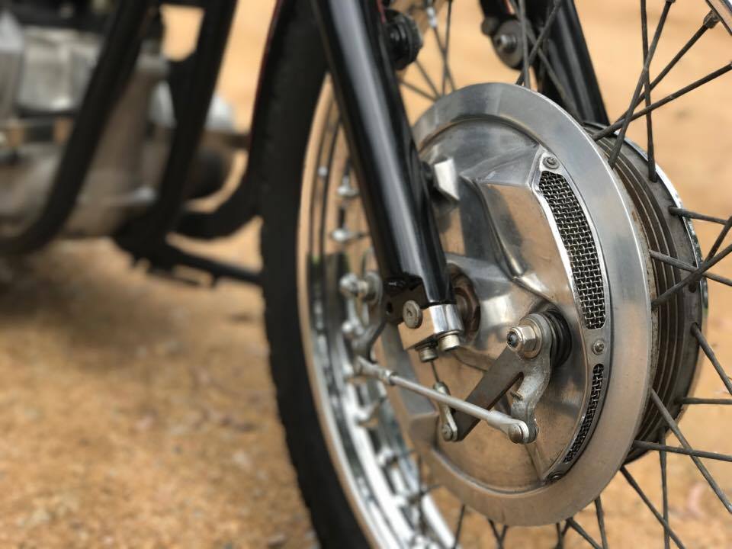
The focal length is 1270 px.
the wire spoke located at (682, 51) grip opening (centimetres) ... 0.4
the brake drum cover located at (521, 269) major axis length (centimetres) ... 22.9
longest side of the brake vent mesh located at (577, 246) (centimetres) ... 8.2
